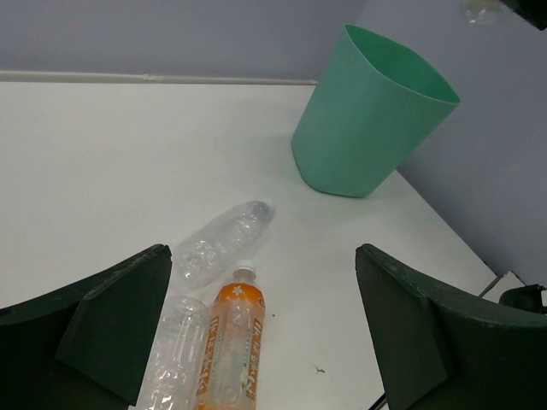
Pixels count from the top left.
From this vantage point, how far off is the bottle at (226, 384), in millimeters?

around 333 millimeters

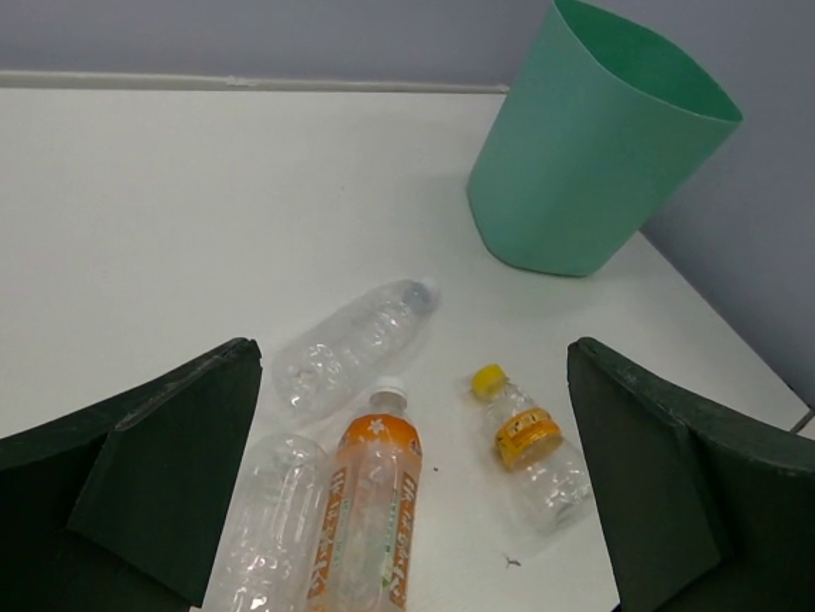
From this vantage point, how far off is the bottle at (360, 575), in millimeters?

around 338 millimeters

